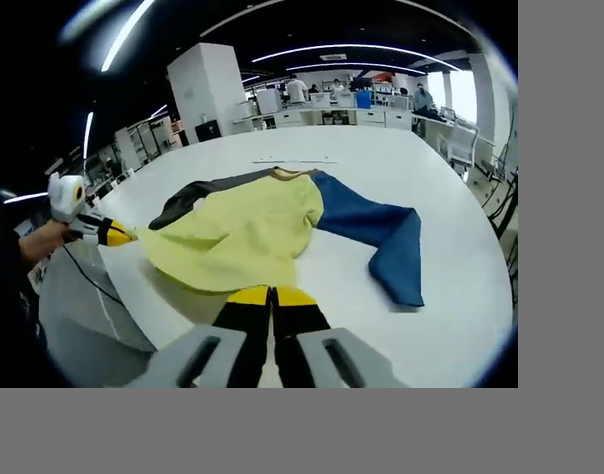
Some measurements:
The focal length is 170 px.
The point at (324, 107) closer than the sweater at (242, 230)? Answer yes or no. no
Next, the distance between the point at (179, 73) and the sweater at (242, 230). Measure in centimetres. 352.5
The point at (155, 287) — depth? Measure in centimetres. 22.4
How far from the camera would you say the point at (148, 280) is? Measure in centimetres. 23.9
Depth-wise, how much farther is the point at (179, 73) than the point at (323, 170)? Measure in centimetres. 167.6
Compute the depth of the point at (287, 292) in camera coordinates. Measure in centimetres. 9.9
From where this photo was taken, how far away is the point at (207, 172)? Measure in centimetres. 63.5
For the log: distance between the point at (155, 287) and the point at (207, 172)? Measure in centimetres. 49.6
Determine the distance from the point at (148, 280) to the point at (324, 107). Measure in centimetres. 243.6
